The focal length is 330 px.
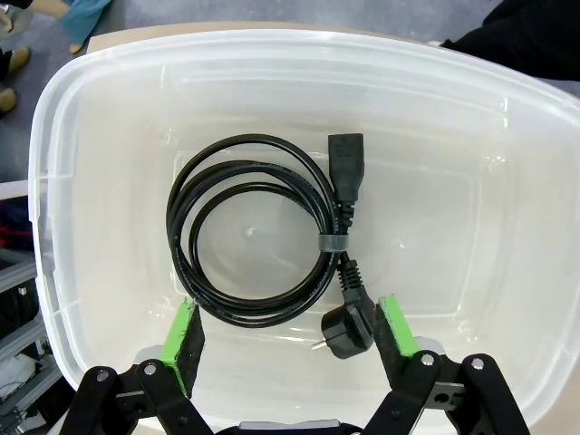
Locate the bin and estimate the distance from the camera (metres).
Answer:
[507,135], 0.185 metres

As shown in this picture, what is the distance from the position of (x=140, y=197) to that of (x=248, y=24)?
0.159 metres

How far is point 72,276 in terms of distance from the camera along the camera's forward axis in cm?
17.3

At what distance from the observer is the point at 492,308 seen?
0.746ft

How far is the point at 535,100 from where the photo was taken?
0.405 ft

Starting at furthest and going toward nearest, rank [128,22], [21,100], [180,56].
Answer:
[21,100] > [128,22] > [180,56]

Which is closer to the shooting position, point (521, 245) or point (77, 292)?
point (77, 292)

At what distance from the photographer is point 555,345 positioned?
15.0 cm

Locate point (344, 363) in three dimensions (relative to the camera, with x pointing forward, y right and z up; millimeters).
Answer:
(272, 49, -125)

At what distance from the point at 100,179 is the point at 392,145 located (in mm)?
203

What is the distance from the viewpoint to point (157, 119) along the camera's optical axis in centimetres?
21.7

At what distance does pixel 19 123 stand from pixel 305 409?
5.571 feet

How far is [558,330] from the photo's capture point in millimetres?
151

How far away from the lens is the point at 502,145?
203 mm

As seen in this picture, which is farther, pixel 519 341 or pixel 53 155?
pixel 519 341

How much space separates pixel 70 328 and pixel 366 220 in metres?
0.219

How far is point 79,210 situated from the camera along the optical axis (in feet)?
0.573

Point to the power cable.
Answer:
(350, 171)

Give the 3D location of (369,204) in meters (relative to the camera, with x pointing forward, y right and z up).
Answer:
(0.239, 0.059, 0.014)
